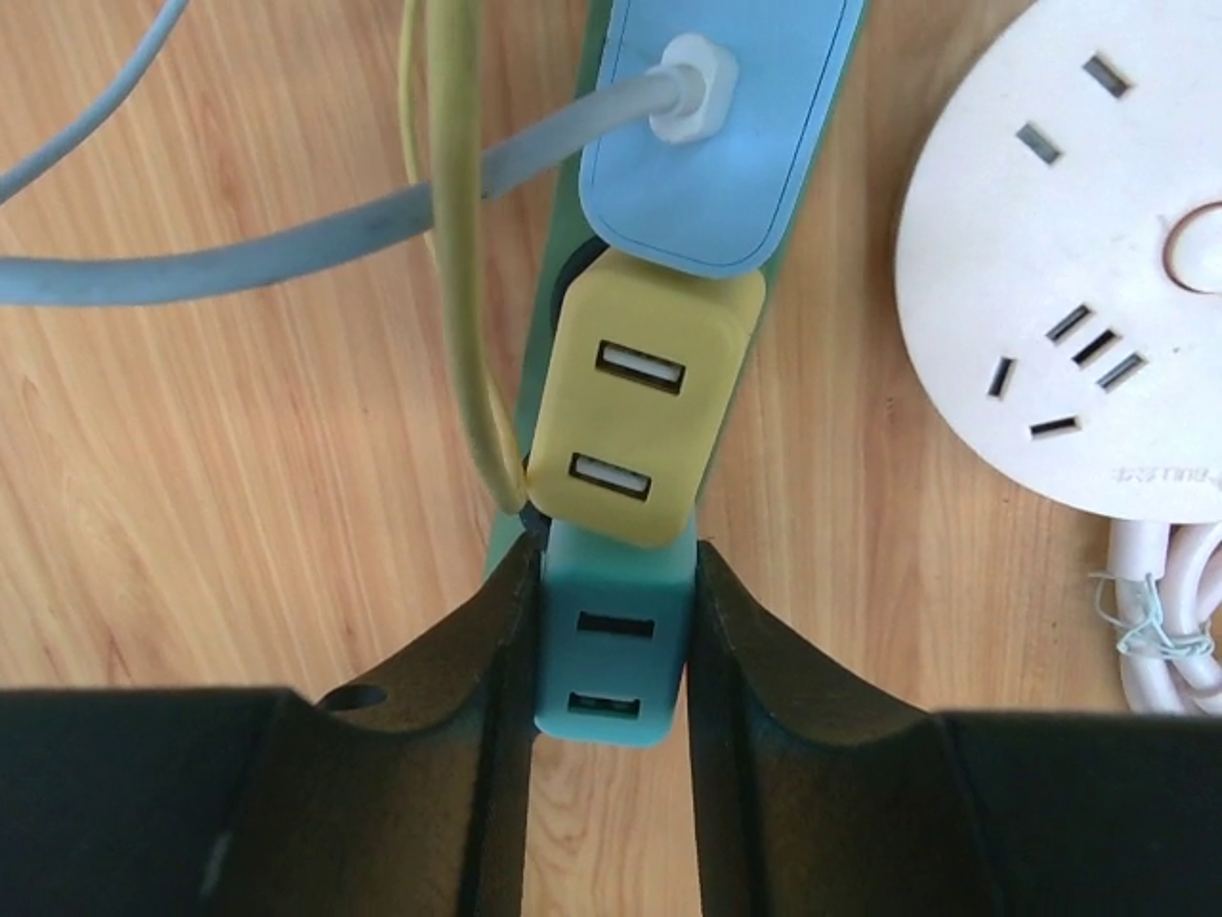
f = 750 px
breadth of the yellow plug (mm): 25
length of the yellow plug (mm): 40
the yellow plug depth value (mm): 100
